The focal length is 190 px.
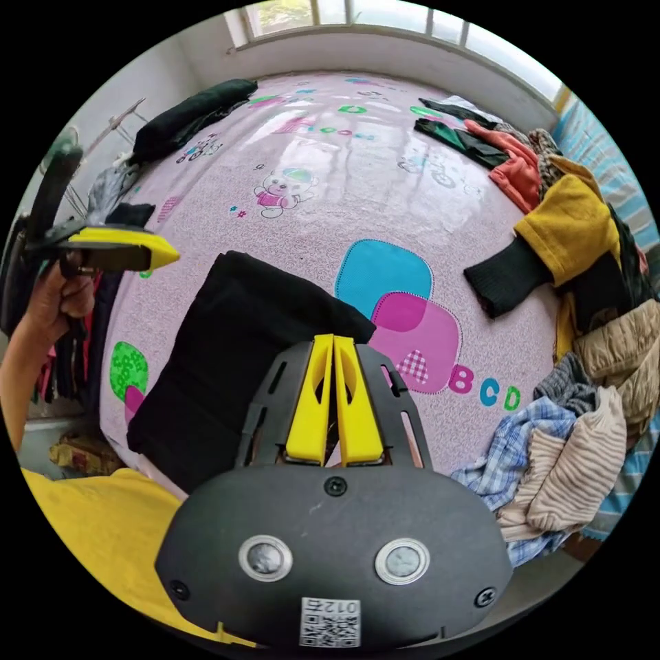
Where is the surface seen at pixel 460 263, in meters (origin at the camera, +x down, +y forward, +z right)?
(-0.122, 0.265, 0.220)

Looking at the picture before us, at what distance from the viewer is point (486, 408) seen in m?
0.231

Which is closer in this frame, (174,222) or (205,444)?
(205,444)

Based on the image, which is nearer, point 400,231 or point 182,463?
point 182,463

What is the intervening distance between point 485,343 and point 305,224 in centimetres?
34.9

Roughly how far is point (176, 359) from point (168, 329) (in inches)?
4.06

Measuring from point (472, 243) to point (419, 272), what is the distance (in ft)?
0.473

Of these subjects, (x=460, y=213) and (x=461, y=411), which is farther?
(x=460, y=213)

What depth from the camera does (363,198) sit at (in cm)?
28.9

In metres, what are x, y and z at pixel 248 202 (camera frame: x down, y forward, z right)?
(-0.256, 0.296, -0.156)

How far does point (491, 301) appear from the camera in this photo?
233mm

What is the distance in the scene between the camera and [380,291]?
0.263 meters

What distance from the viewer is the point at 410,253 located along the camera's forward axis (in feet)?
0.886

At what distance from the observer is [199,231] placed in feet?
0.957

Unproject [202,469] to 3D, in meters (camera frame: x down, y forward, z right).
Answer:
(0.182, 0.190, -0.175)

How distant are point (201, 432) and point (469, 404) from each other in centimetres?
38.0

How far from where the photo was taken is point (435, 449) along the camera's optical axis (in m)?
0.226

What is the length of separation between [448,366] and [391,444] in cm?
23.6

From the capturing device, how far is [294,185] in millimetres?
298

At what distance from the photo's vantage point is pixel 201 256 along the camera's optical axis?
28.3 centimetres

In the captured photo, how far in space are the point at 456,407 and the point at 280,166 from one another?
21.93 inches
